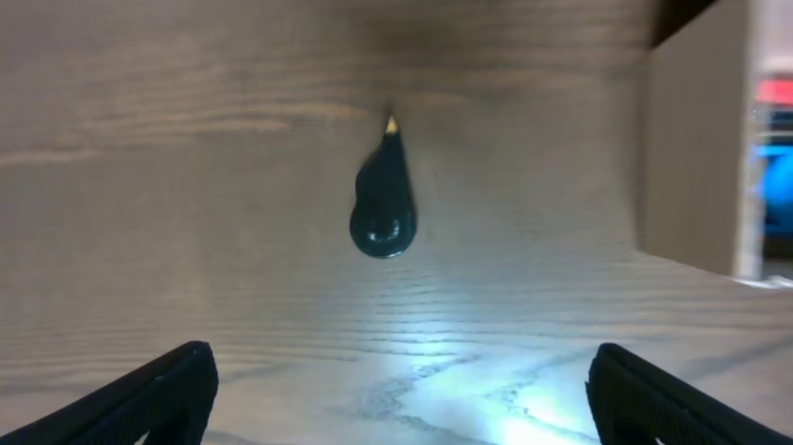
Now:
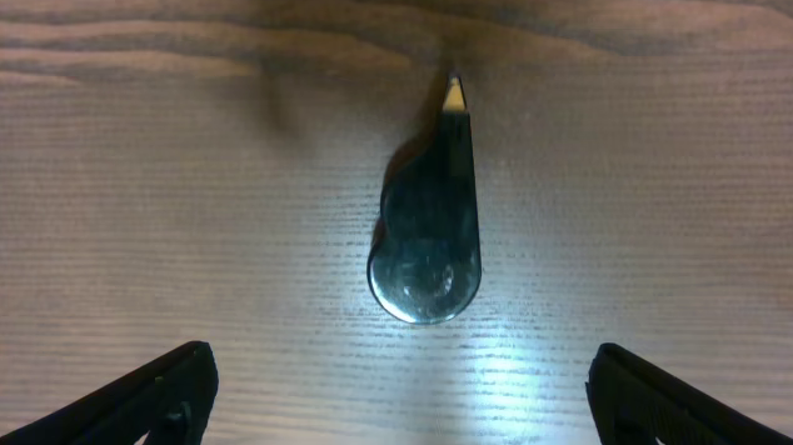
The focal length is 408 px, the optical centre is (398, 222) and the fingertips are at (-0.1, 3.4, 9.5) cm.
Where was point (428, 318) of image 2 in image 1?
[386, 253]
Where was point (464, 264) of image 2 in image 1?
[404, 217]
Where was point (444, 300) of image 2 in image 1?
[395, 241]
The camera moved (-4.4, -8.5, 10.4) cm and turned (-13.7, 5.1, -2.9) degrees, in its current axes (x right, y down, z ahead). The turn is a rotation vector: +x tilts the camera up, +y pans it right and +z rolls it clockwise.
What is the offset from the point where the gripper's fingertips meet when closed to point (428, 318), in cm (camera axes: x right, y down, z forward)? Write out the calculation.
In image 1: (386, 253)
Lens distortion: small
Corrected for the turn = (386, 253) rotated by (13.7, -5.1, 2.9) degrees = (350, 153)
Shift in y = 153 − 318 = -165 px
Pixels from centre = 153 − 222 = -69 px
Depth = (focal length × move down − pixels from centre × move ahead) ÷ shift = (408 × (-8.5) − (-69) × 10.4) ÷ (-165) = (-3468 − (-717.6)) ÷ (-165) = -2750.4 ÷ (-165) = 16.7 cm
Right of the camera = (x − centre x) × depth ÷ focal length = (428 − 398) × 16.7 ÷ 408 = 1.2 cm
Down from the camera = (y − centre y) × depth ÷ focal length = (318 − 222) × 16.7 ÷ 408 = 3.9 cm
From the fingertips = (right, down, depth) − fingertips = (1.2, 3.9, 16.7) − (-0.1, 3.4, 9.5) = (1.3, 0.5, 7.2) cm
If I closed now, would that point be between the fingertips? no
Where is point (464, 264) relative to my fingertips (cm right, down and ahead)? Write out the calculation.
In image 1: (404, 217)
Lens distortion: small
Corrected for the turn = (404, 217) rotated by (13.7, -5.1, 2.9) degrees = (370, 116)
Shift in y = 116 − 264 = -148 px
Pixels from centre = 116 − 222 = -106 px
Depth = (focal length × move down − pixels from centre × move ahead) ÷ shift = (408 × (-8.5) − (-106) × 10.4) ÷ (-148) = (-3468 − (-1102.4)) ÷ (-148) = -2365.6 ÷ (-148) = 16.0 cm
Right of the camera = (x − centre x) × depth ÷ focal length = (464 − 398) × 16.0 ÷ 408 = 2.6 cm
Down from the camera = (y − centre y) × depth ÷ focal length = (264 − 222) × 16.0 ÷ 408 = 1.6 cm
From the fingertips = (right, down, depth) − fingertips = (2.6, 1.6, 16.0) − (-0.1, 3.4, 9.5) = (2.7, -1.8, 6.5) cm
If I closed now, would that point be between the fingertips? no
